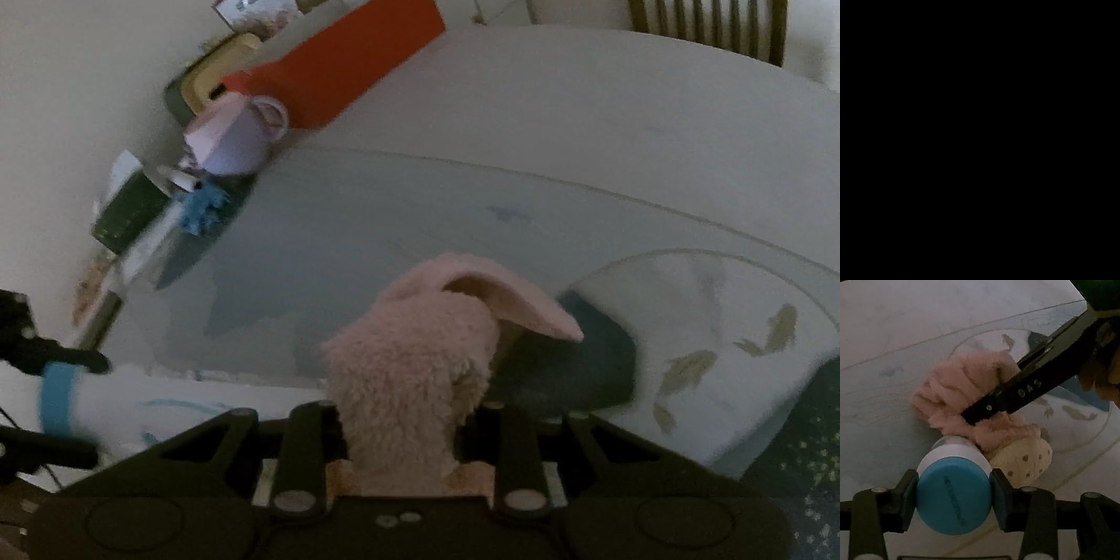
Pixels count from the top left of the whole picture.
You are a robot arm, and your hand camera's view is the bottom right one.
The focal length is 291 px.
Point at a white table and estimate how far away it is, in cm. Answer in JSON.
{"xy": [840, 350], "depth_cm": 43.2}
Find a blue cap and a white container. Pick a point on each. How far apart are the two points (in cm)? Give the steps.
Blue cap: pixel (953, 500), depth ≈ 13.1 cm
White container: pixel (955, 458), depth ≈ 13.5 cm
Difference across the image ≈ 1.9 cm
Depth difference = 13.5 - 13.1 = 0.4 cm
Distance = √(difference across the image² + depth difference²) = √(1.9² + 0.4²) = 1.9 cm
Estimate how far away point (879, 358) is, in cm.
42.2
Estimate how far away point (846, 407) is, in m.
0.358
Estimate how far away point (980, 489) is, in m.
0.131
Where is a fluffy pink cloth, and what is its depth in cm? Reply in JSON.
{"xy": [957, 388], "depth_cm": 28.8}
